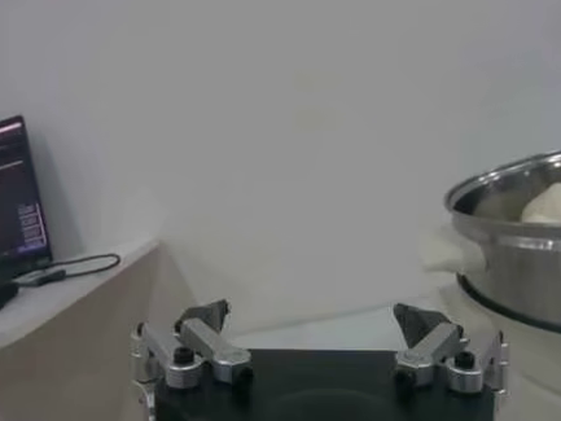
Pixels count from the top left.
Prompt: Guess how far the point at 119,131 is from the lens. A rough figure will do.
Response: Depth: 0.72 m.

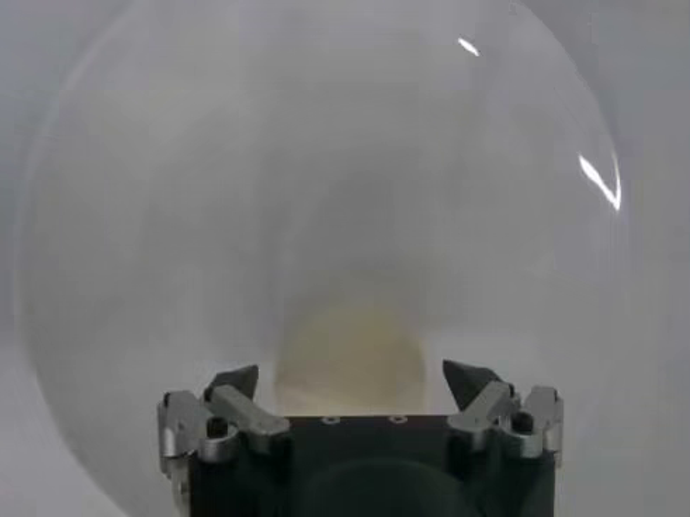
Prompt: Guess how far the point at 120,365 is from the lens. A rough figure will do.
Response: Depth: 0.21 m.

